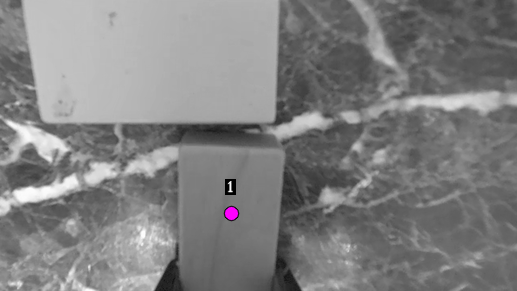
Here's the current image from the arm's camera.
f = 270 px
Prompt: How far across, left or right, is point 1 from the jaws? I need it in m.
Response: 0.001 meters to the right

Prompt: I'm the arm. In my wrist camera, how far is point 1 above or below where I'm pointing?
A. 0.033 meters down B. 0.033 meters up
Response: B.

